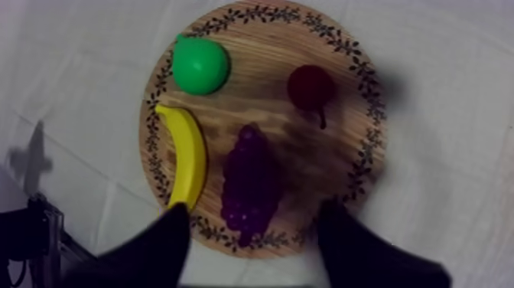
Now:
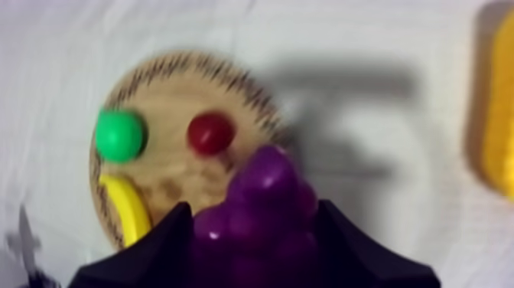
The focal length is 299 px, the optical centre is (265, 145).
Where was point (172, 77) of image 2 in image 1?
[275, 22]
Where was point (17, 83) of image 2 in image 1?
out of view
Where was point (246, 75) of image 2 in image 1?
[358, 43]
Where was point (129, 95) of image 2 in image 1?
[217, 29]
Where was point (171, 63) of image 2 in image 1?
[277, 9]
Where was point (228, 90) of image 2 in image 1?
[336, 50]
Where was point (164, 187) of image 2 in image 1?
[234, 132]
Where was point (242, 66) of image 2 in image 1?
[351, 33]
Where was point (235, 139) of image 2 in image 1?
[333, 101]
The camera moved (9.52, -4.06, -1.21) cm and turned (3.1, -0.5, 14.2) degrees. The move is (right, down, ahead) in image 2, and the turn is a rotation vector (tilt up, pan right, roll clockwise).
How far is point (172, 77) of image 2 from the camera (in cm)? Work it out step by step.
Same point in image 1: (275, 22)
Lens distortion: too large to triangulate
Depth by eye ≈ 34.6 cm
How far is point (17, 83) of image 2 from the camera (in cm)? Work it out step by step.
Same point in image 1: out of view, so can't triangulate
Depth by eye ≈ 46.9 cm
